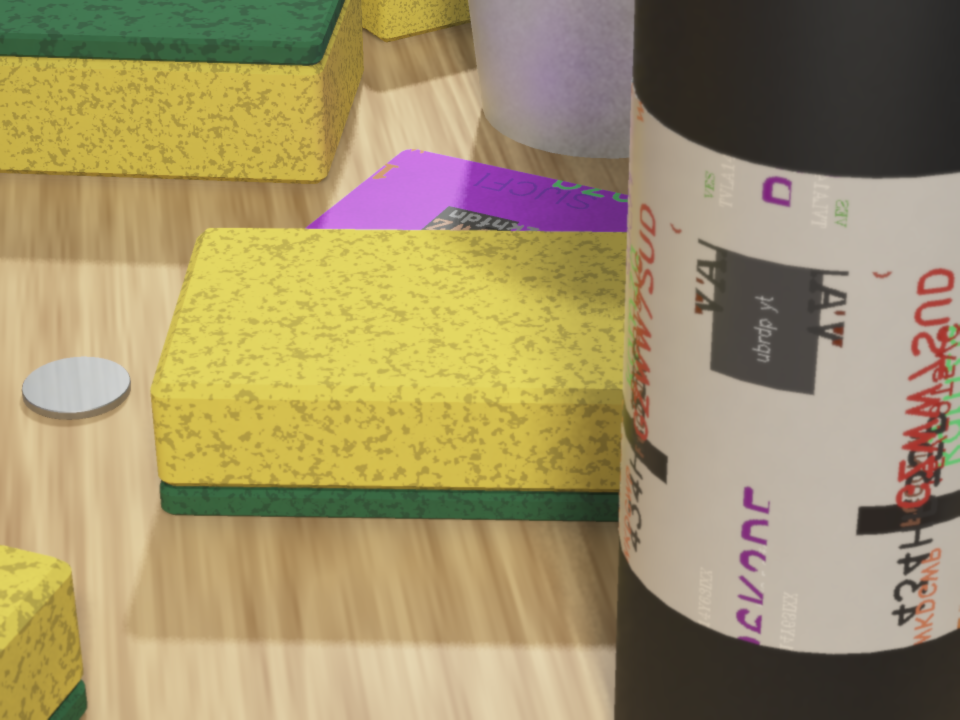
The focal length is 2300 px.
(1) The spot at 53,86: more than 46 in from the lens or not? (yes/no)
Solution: No
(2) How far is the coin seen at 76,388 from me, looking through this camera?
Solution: 18.3 in
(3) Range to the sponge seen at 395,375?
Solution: 16.4 in
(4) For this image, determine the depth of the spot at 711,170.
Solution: 11.7 in
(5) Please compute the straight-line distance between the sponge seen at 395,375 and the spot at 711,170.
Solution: 5.1 in
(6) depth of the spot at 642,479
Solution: 13.2 in
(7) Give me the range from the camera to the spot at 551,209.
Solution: 21.1 in
